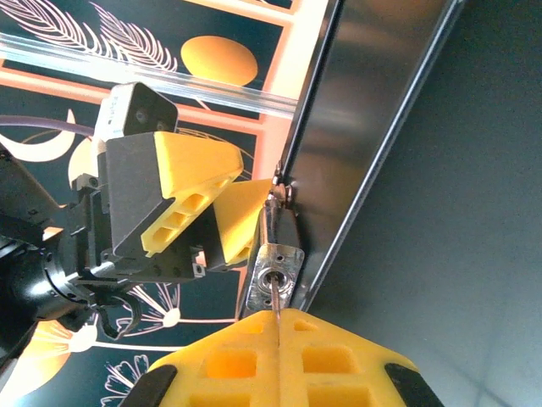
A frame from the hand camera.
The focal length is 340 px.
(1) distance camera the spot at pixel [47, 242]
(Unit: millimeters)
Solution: approx. 222 millimeters
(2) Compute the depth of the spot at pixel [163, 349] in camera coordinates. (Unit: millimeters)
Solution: approx. 683 millimeters
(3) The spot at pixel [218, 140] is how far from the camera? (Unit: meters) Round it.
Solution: approx. 0.84 meters
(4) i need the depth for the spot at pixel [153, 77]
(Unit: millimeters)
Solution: approx. 822 millimeters
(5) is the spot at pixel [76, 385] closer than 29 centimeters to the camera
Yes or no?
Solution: no
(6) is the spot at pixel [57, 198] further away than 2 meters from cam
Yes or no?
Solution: no
